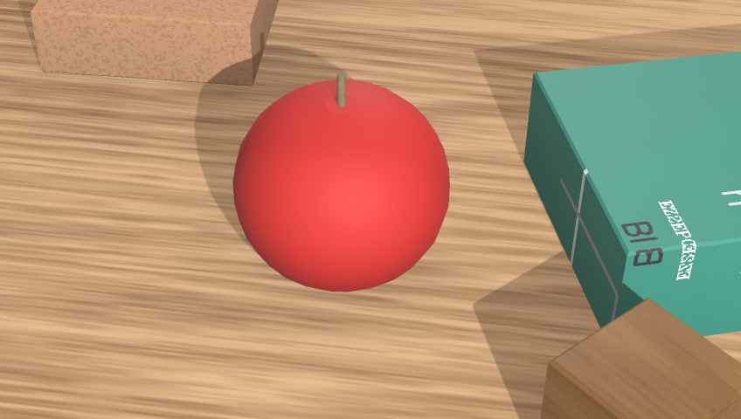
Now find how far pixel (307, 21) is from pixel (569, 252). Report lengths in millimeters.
163 millimeters
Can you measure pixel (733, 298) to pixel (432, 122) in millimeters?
133 millimeters
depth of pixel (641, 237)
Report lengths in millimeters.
362 millimeters
